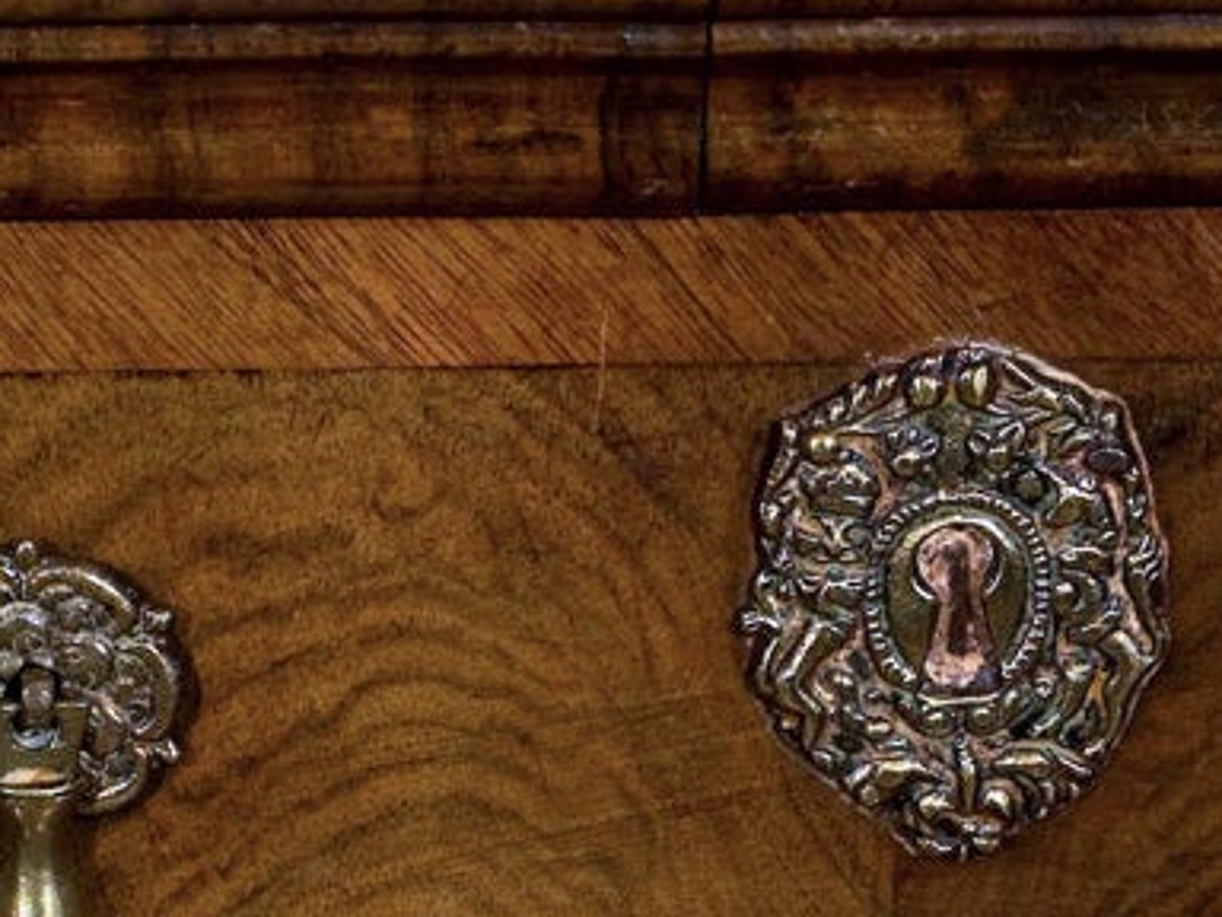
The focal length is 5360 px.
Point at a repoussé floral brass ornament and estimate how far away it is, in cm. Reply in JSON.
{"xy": [959, 590], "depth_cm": 68.2}
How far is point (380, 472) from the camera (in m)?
0.676
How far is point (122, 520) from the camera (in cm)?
67.8
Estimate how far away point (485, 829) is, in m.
0.697
